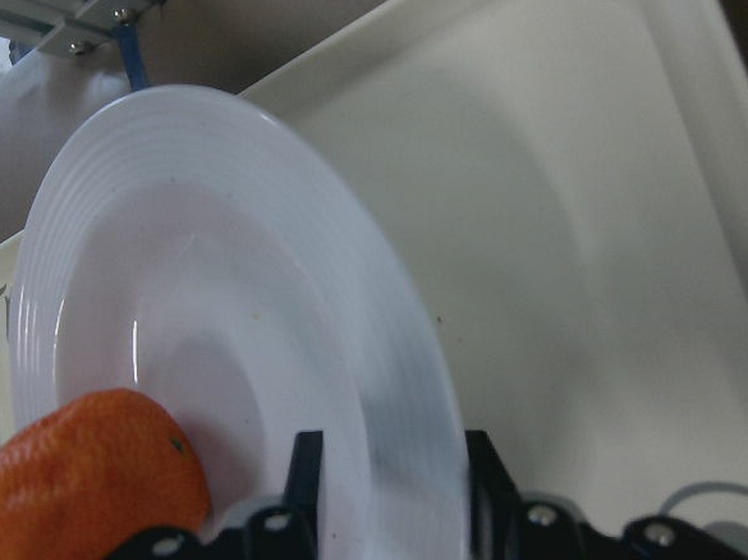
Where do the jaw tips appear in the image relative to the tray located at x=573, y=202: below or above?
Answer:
below
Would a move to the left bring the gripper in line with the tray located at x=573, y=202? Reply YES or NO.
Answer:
NO
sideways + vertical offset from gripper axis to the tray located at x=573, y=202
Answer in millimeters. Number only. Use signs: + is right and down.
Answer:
(53, -71)
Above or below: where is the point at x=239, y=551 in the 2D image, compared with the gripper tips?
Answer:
below
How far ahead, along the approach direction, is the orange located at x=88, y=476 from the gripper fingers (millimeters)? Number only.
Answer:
23
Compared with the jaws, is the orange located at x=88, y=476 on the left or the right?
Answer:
left
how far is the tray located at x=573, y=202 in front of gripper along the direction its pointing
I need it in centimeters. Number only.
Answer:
1.6
